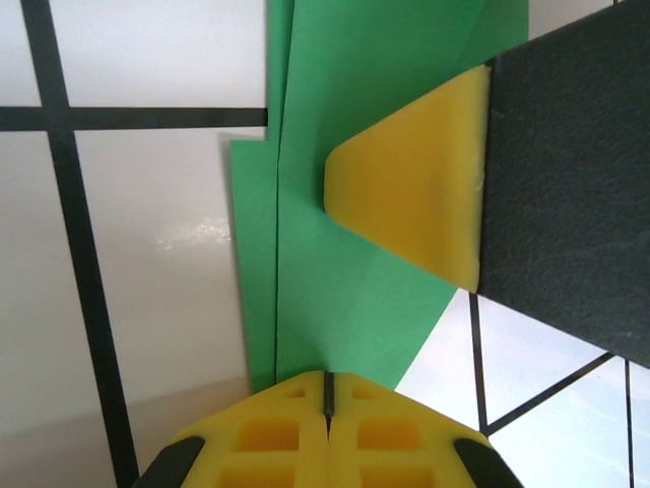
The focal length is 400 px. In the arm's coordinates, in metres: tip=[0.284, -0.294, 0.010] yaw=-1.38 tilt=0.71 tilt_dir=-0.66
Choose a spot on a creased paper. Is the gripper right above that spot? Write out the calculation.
Creased paper: pixel (346, 305)
Going straight down, the gripper lands at: (322, 388)
Error right in the image ≈ 0.006 m
Error up in the image ≈ 0.019 m
Image right, in the arm's axes = (cos(yaw), sin(yaw)) = (cos(-1.38), sin(-1.38)) = (0.190, -0.982)
Image up, in the arm's axes = (-sin(yaw), cos(yaw)) = (0.982, 0.190)
Move = error right * image right + error up * image up = 0.006 * (0.190, -0.982) + 0.019 * (0.982, 0.190) = (0.020, -0.002) m
New position = tip + move = (0.284, -0.294) + (0.020, -0.002) = (0.304, -0.296) m
Length of the move = sqrt(0.020^2 + (-0.002)^2) = 0.02010 m
Lined up (within 0.02 m)? 0.02010 >= 0.02, so no
